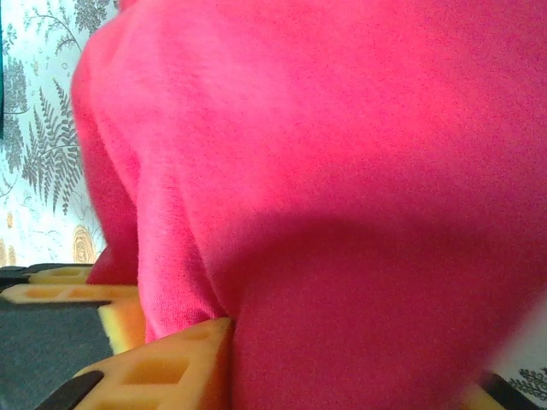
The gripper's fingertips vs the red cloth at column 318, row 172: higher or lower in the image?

lower

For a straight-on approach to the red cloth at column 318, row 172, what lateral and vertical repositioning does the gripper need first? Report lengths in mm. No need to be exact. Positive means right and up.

[+9, +44]

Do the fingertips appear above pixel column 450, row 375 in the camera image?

yes

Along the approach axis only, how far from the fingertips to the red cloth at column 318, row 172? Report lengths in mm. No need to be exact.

8

